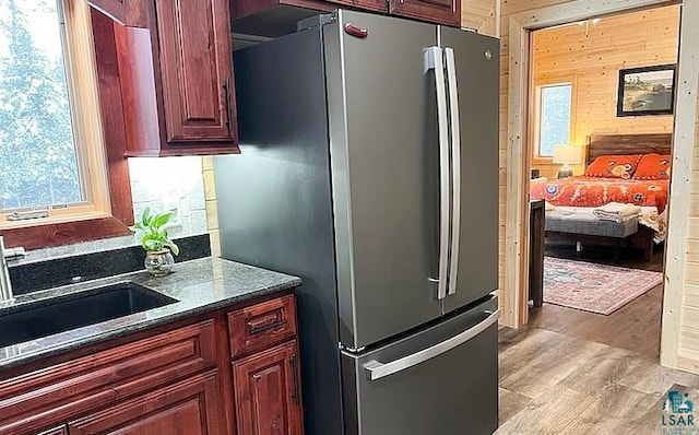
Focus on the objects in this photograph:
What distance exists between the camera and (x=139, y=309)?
5.95 feet

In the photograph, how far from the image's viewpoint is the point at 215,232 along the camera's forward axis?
2195 millimetres

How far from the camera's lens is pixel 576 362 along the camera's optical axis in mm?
3014

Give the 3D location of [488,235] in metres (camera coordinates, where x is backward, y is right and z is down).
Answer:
(-2.06, 0.57, 0.07)

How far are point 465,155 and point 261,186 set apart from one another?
0.77 metres

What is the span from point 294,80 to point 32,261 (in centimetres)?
110

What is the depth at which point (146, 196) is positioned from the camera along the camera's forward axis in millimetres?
2020

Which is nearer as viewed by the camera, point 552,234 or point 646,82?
point 552,234

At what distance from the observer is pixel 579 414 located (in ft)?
8.02

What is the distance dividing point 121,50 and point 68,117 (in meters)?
0.36

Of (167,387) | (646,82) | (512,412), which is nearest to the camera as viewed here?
(167,387)

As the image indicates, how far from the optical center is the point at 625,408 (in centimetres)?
248

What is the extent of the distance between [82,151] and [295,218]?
0.88 metres

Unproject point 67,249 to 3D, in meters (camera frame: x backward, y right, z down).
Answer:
(-1.81, -1.02, 0.12)

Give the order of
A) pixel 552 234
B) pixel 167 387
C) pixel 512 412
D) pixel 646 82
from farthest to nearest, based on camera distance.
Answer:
pixel 646 82 > pixel 552 234 > pixel 512 412 > pixel 167 387

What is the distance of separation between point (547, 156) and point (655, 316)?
4648 millimetres

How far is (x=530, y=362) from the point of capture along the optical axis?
9.92 ft

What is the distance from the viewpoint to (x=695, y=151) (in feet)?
8.61

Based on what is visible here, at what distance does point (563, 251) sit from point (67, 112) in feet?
17.4

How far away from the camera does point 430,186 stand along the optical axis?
5.71ft

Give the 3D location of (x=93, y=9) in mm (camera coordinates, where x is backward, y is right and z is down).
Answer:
(-1811, -924, -751)

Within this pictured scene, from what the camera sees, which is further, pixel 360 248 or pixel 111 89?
pixel 111 89

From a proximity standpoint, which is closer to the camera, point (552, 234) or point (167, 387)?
point (167, 387)
